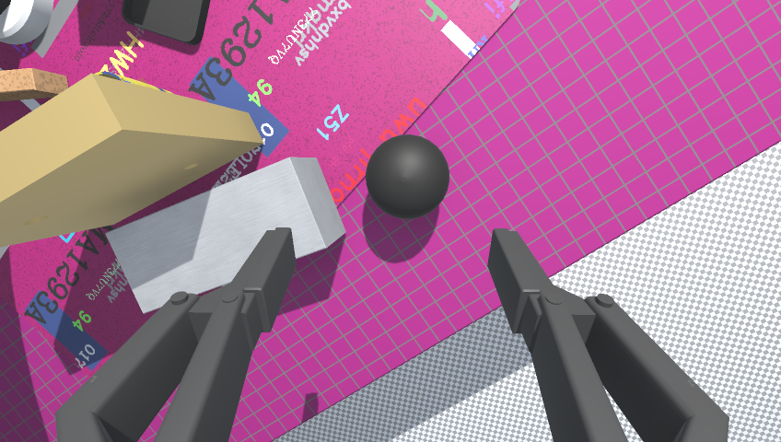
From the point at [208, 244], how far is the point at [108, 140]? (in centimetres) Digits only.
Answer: 12
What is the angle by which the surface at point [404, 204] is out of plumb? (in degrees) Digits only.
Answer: 55
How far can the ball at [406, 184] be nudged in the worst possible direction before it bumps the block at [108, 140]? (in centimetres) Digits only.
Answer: 10
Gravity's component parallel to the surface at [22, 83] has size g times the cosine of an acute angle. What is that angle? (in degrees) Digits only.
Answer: 90
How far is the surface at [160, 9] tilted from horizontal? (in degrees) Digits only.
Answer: 0
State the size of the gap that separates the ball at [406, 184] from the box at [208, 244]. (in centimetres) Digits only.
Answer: 4
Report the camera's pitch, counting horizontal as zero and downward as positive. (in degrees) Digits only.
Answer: 79
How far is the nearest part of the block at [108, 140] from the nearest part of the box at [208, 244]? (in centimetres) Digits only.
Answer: 2
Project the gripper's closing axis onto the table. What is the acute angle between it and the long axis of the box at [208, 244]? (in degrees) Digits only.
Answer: 21
